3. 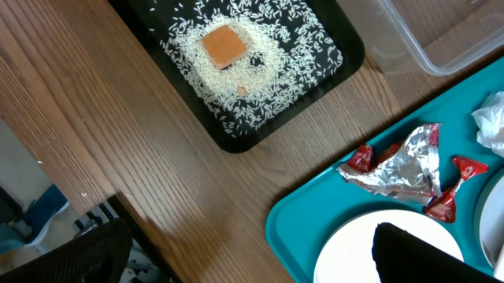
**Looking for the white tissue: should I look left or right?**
right

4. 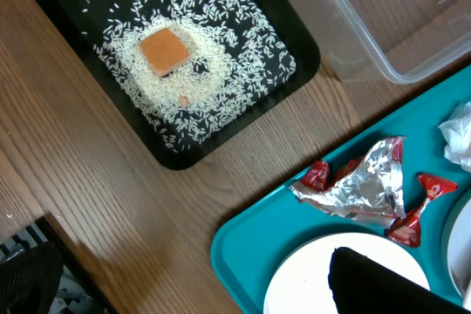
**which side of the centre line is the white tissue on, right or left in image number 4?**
right

